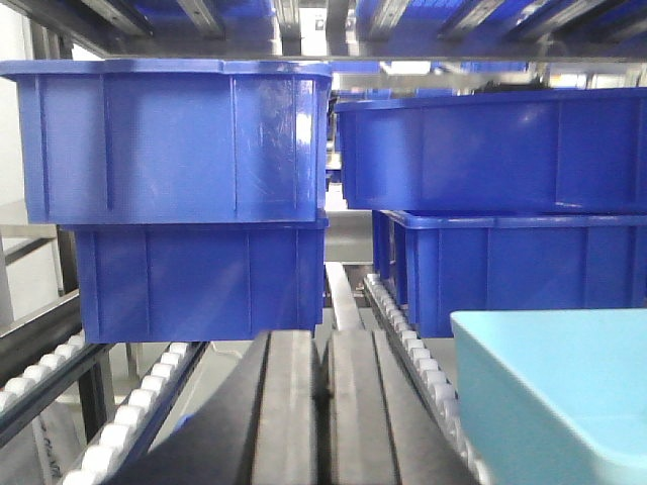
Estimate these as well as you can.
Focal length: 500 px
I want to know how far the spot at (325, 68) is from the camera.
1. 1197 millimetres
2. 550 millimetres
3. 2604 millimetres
2
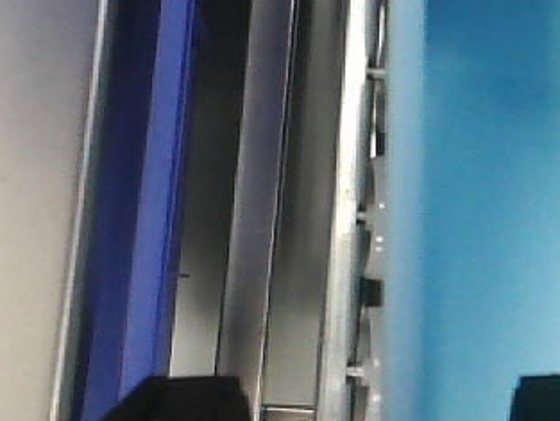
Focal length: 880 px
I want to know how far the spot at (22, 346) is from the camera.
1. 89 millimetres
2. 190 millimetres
2
